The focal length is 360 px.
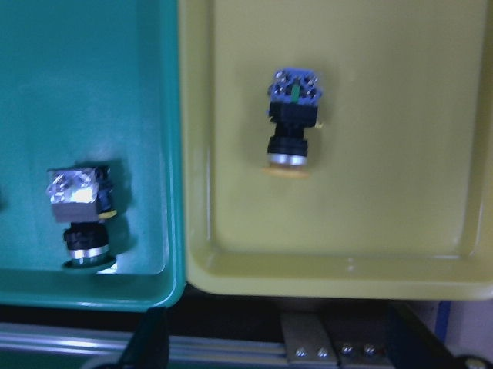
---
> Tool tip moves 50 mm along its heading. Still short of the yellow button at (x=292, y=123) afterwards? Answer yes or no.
yes
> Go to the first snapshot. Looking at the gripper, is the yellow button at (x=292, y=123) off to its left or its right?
right
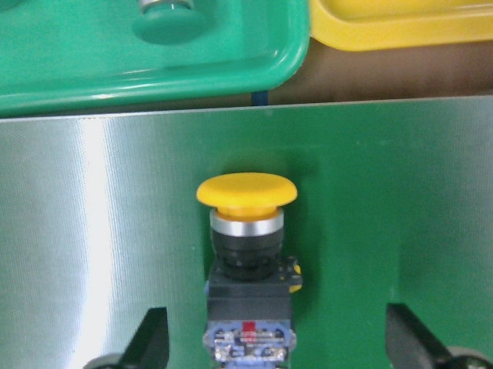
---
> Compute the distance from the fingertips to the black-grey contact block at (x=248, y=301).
24 mm
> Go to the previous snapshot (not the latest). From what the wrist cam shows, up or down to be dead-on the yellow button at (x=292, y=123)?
up
